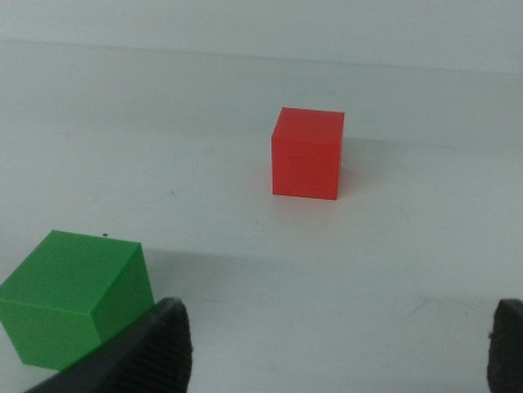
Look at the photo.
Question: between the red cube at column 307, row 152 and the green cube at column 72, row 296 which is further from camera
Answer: The red cube

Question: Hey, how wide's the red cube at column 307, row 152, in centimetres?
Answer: 5.1 centimetres

